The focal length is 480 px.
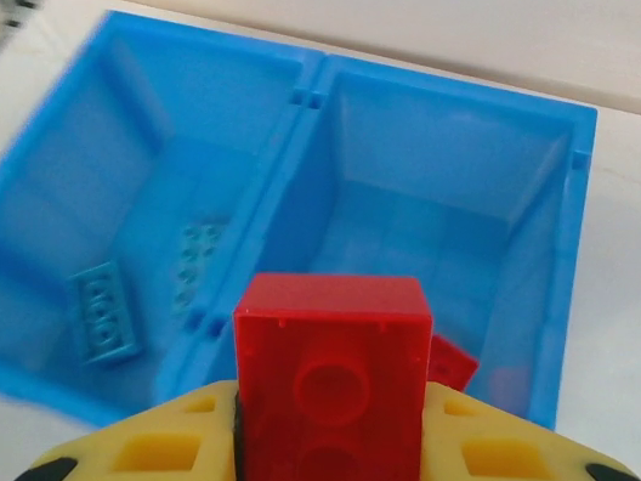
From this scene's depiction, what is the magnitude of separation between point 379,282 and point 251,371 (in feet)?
0.09

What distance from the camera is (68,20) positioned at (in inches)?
18.67

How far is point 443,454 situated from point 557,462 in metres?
0.01

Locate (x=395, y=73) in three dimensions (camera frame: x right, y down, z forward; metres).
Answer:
(0.042, -0.095, 0.270)

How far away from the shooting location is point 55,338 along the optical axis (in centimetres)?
31.7

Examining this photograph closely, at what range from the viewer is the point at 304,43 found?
1.451ft

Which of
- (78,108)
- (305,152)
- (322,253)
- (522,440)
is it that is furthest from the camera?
(322,253)

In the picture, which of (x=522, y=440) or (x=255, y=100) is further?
(x=255, y=100)

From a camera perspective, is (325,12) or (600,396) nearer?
(600,396)

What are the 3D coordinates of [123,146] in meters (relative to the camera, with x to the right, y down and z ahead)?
(-0.142, -0.067, 0.341)

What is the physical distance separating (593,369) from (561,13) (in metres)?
0.25

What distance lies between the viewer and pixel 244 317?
7.0 centimetres

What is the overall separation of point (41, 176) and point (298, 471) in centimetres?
26.8

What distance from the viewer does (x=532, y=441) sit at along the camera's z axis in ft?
0.22

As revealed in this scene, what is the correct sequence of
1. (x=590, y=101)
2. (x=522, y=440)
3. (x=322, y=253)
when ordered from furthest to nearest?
(x=590, y=101) → (x=322, y=253) → (x=522, y=440)

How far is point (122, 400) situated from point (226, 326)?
144 mm

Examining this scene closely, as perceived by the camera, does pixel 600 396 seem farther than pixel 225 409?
Yes

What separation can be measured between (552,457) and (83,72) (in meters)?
0.32

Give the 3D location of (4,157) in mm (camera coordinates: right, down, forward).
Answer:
(-174, -46, 261)

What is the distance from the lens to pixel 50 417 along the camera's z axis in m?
0.31

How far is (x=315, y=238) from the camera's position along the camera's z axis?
0.32 metres

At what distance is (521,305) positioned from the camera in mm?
252

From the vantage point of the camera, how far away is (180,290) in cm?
33.3
